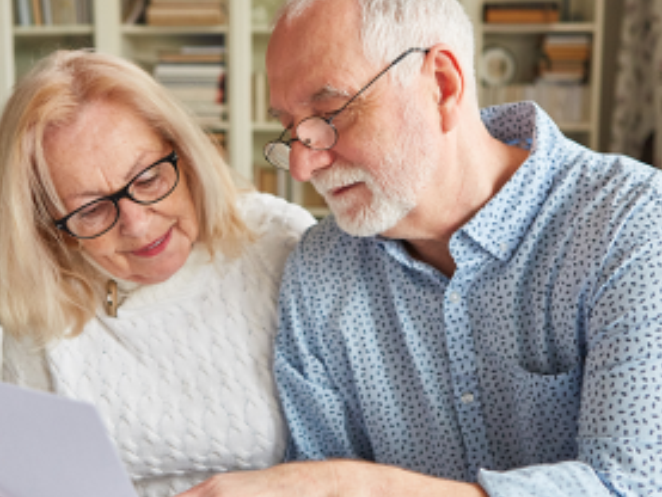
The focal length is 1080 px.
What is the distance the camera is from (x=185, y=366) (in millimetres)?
1216

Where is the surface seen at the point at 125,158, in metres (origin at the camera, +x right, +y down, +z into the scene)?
(-0.22, -0.09, 1.13)

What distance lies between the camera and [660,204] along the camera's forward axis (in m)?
1.01

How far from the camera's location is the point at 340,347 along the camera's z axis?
1.15 m

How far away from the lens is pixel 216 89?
11.9 feet

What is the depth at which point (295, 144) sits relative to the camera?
1.02 m

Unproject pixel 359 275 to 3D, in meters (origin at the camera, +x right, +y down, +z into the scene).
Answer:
(0.03, 0.03, 1.15)

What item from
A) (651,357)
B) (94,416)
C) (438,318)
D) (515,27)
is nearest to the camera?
(94,416)

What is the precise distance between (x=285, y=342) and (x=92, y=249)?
9.2 inches

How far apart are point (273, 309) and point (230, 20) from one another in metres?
2.46

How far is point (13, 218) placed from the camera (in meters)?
1.13

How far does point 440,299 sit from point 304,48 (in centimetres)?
30

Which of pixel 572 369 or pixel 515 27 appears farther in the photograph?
pixel 515 27

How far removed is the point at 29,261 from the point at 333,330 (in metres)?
0.33

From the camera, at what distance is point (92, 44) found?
3.58 meters

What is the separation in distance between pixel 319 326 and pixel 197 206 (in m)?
0.19

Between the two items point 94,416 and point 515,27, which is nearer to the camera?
point 94,416

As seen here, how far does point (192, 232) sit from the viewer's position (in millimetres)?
1199

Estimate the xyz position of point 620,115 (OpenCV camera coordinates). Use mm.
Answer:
(946, -435, 3560)

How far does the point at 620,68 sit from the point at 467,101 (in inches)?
105

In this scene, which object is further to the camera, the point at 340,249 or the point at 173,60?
the point at 173,60

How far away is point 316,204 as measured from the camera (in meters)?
3.68

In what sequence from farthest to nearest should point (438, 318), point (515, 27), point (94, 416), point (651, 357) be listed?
point (515, 27) > point (438, 318) > point (651, 357) > point (94, 416)
